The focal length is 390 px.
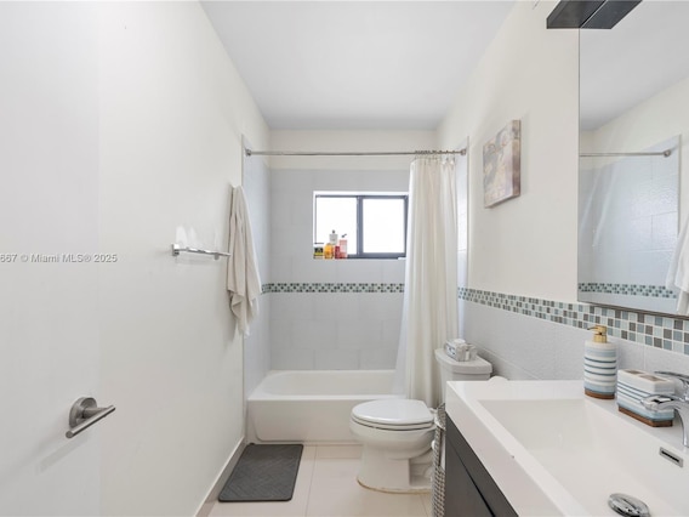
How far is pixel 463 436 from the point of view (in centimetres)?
108

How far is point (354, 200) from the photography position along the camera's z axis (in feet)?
12.0

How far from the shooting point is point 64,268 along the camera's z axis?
2.79 feet

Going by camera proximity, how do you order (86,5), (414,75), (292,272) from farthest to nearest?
(292,272) > (414,75) > (86,5)

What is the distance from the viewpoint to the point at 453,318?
2.54 meters

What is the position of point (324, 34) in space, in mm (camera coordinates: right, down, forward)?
(-105, -1188, 2094)

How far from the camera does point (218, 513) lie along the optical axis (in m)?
2.03

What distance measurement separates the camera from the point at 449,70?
2.47 meters

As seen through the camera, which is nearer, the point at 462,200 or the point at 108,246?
the point at 108,246

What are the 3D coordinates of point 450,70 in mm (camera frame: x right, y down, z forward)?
(668, -1177, 2467)

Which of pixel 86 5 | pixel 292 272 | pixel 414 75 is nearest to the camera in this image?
pixel 86 5

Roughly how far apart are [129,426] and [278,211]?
2408 millimetres

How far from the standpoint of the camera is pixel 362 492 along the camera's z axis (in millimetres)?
2217

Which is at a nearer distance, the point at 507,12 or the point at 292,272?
the point at 507,12

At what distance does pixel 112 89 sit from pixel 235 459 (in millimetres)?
2223

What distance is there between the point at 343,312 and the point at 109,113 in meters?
2.55

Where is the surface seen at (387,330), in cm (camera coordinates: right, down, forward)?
(38, 64, 345)

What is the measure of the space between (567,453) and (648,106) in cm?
96

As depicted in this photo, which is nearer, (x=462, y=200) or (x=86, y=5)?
(x=86, y=5)

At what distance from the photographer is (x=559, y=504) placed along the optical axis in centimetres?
62

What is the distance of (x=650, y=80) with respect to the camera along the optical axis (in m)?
1.06

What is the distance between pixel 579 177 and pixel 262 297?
7.85 feet

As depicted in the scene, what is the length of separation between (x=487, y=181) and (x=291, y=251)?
1850mm
